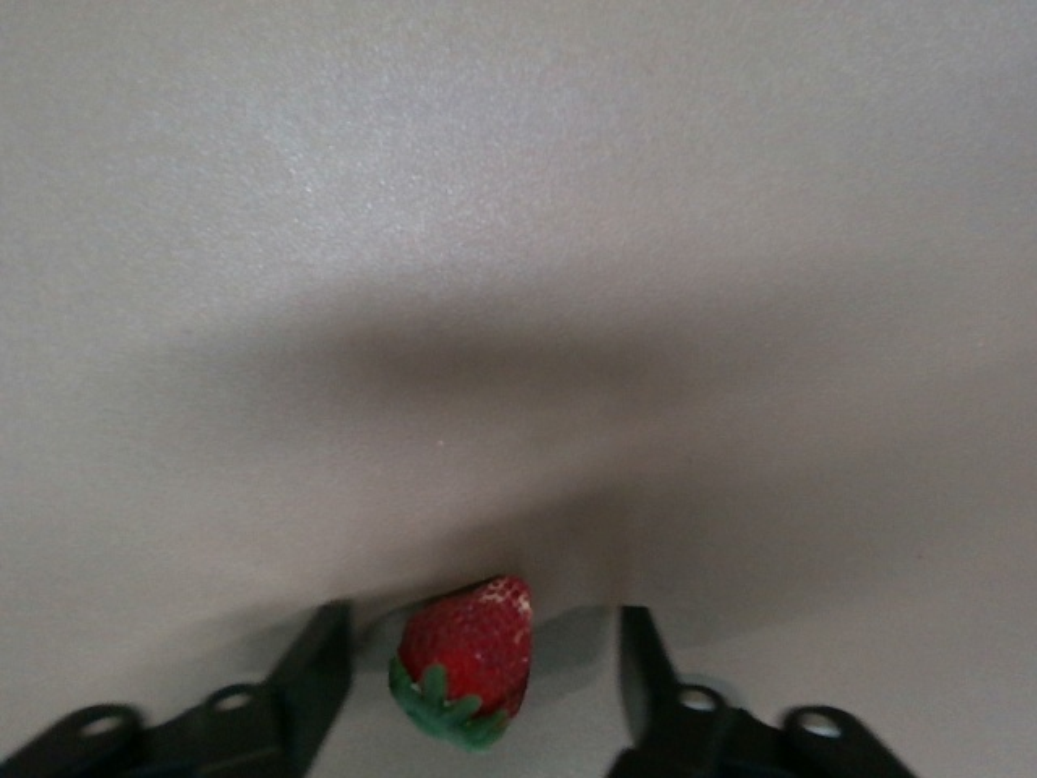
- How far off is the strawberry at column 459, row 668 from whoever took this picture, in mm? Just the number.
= 128
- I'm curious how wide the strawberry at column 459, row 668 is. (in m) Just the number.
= 0.029
